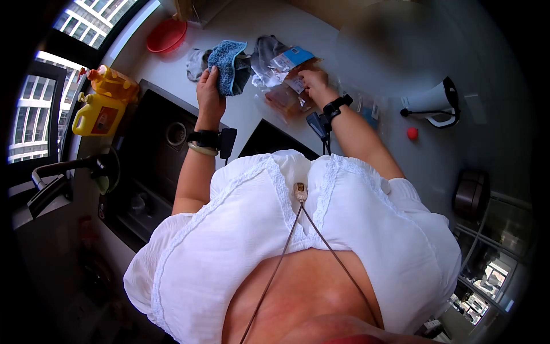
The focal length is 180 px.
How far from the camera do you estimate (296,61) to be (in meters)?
0.434

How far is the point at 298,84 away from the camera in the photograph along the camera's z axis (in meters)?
0.460

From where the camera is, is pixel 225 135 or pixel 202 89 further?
pixel 225 135

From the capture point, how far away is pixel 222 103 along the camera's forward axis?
36.4 centimetres

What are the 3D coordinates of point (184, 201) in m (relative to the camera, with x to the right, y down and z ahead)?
(-0.191, 0.048, 0.331)

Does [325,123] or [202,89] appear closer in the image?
[202,89]

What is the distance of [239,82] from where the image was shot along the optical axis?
359 millimetres

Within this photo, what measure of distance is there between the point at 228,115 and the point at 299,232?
0.443 m

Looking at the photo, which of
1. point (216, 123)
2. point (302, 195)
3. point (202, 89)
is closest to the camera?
point (302, 195)

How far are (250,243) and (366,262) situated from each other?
0.112 m

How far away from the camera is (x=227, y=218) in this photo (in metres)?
0.181

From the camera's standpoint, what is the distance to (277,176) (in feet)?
0.668

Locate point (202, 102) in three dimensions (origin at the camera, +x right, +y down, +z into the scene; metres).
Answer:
(-0.157, -0.161, 0.327)

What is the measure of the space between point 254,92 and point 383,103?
46.5 cm

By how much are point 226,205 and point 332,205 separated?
118mm

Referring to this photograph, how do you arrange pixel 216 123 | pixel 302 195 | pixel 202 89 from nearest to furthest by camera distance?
pixel 302 195, pixel 202 89, pixel 216 123

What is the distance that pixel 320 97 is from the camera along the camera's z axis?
1.219 feet

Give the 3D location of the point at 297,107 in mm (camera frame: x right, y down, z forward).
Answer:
(64, -205, 481)

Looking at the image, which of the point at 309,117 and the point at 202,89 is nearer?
the point at 202,89

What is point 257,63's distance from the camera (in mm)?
473

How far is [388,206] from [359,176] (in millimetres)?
52

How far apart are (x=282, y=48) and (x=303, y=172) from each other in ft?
1.486

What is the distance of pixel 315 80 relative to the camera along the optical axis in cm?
37.1
